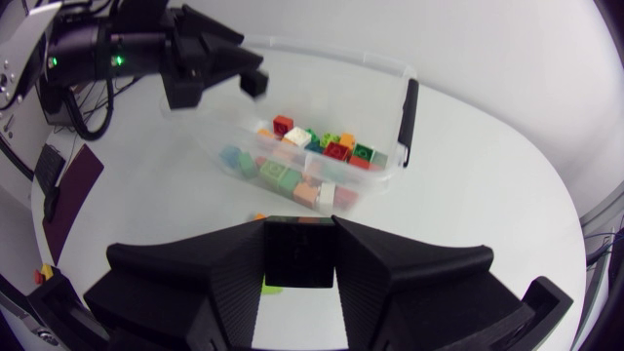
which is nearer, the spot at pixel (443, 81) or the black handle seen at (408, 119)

The black handle seen at (408, 119)

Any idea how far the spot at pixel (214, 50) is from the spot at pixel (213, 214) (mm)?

~268 mm

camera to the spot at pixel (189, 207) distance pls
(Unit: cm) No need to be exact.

~34 cm

